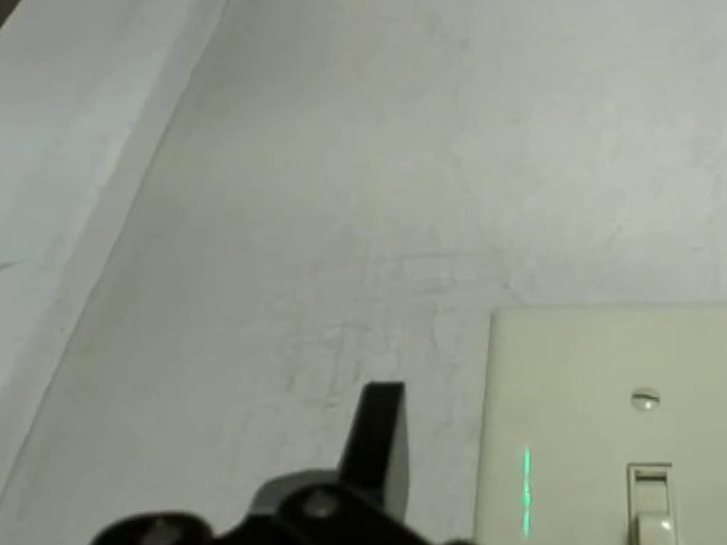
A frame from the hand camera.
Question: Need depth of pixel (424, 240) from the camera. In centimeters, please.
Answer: Approximately 26.7cm

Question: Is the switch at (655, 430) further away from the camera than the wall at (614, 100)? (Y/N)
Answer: N

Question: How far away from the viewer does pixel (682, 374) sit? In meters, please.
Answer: Approximately 0.214m

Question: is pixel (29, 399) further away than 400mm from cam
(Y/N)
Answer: N

